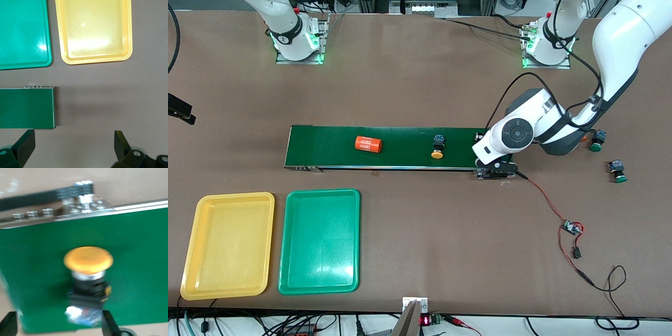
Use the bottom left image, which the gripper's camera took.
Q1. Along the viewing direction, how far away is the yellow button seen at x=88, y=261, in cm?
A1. About 14.9 cm from the camera.

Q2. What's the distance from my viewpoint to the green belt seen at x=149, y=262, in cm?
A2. It's about 16.7 cm away.

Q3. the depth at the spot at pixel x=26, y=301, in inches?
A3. I'd say 7.1 in.

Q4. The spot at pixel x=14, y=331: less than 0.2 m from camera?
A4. Yes

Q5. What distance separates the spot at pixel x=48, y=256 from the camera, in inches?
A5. I'd estimate 6.2 in.

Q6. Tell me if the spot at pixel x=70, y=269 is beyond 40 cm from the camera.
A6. No

